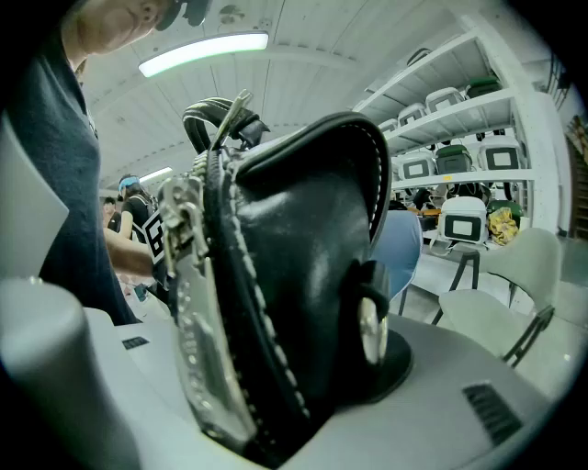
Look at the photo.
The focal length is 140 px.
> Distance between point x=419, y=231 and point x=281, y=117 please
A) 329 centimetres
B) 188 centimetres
A
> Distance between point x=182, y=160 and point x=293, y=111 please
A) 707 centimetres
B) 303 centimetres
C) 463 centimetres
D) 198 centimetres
B
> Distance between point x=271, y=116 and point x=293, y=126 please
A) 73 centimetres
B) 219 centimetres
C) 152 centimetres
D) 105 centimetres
A
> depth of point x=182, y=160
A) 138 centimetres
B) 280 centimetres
B
